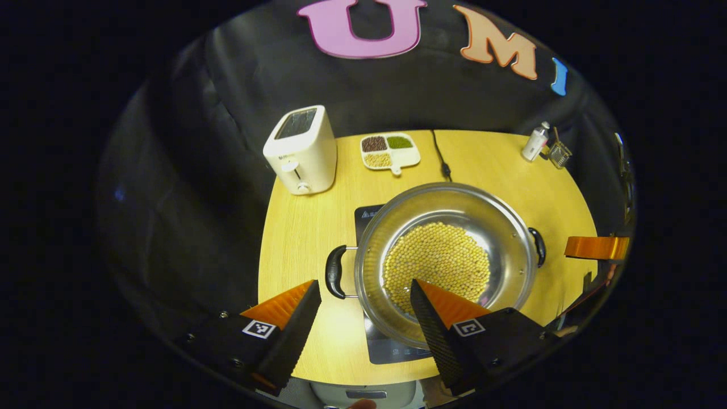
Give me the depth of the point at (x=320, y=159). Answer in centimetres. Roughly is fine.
36 centimetres
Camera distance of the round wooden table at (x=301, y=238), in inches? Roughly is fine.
14 inches
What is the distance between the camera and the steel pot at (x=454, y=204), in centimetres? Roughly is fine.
28 centimetres
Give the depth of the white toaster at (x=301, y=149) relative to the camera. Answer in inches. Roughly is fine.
12 inches
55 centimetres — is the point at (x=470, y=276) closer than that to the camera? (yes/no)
yes
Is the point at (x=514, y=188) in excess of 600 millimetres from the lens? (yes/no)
no
